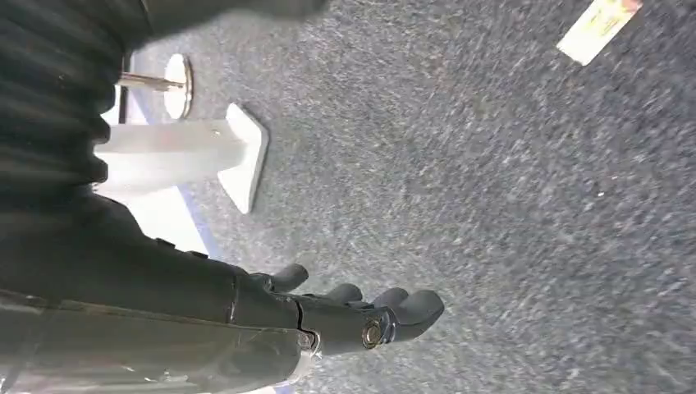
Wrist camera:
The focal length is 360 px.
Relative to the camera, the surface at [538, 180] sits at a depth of 63.1 cm.
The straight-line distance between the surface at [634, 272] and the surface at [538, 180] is 20.0 cm.
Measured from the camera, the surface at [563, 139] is 59.7 cm away.
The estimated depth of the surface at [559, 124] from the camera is 59.9 cm.
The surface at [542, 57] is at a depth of 61.2 cm.
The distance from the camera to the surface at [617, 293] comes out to 55.3 cm.
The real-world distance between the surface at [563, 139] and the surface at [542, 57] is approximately 14.9 cm.
